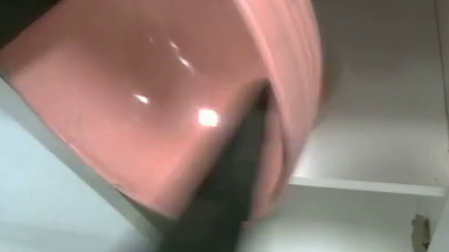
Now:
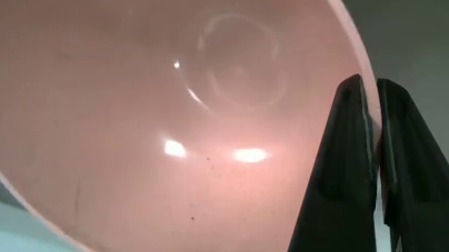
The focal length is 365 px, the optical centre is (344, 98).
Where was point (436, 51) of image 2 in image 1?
[398, 96]
